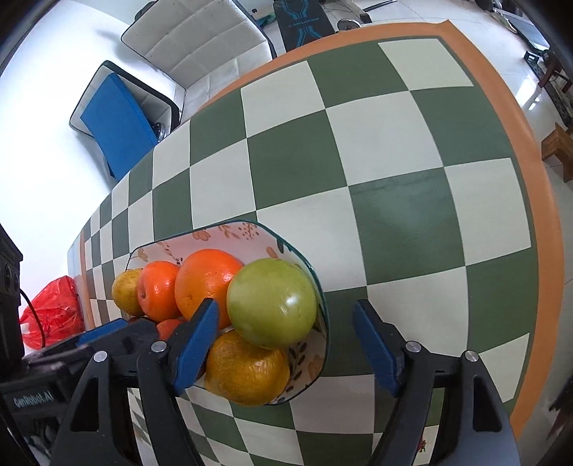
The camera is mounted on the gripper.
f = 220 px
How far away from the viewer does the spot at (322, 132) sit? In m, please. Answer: Seen from the camera, the spot at (322, 132) lies at a depth of 0.165m.
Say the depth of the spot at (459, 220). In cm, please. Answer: The distance from the camera to the spot at (459, 220) is 12.2cm.
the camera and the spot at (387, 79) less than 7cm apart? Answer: no
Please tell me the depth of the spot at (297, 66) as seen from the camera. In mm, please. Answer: In this image, the depth of the spot at (297, 66) is roughly 174mm.
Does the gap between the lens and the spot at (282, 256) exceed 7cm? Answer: yes
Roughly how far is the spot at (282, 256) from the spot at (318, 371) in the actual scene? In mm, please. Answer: The direct distance between the spot at (282, 256) and the spot at (318, 371) works out to 85mm.
